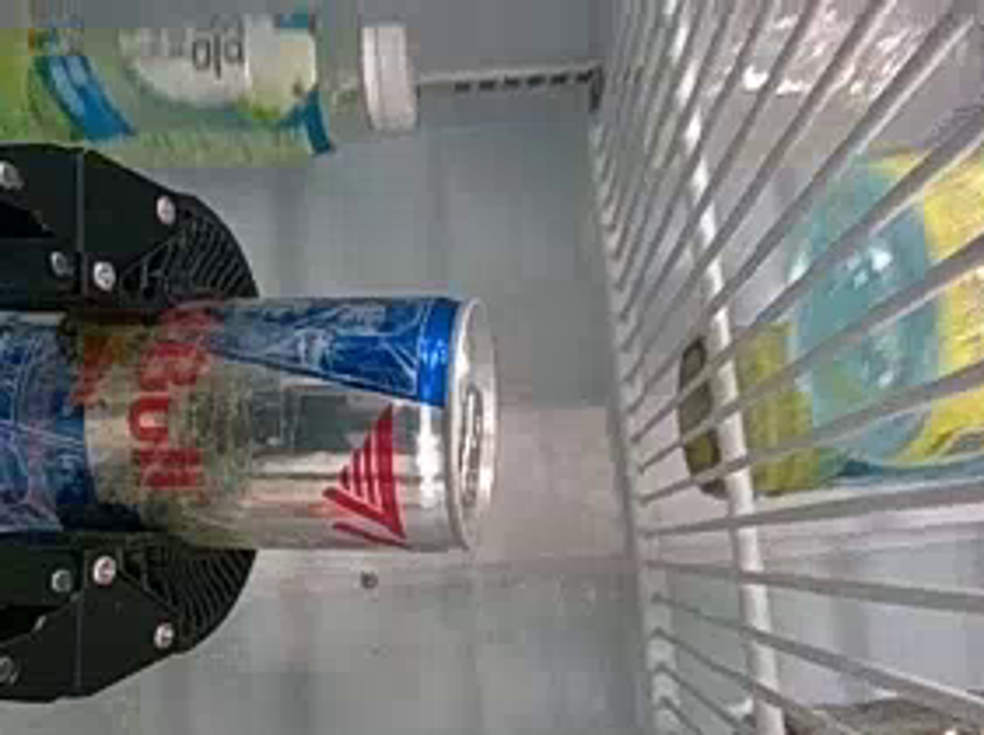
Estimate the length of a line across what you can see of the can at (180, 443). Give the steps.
Real span ≈ 4.5 cm
Edge pixels: (180, 309), (180, 537)
Span in pixels = 537 − 309 = 228 px
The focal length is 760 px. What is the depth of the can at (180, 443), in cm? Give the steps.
Distance = focal length × real span / span in pixels = 760 × 4.5 / 228 = 15.0 cm
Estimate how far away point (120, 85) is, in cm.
28.9
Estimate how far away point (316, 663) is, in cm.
41.4
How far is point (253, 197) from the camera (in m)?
0.460
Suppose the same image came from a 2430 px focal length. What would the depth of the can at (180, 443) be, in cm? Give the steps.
Distance = focal length × real span / span in pixels = 2430 × 4.5 / 228 = 48.0 cm
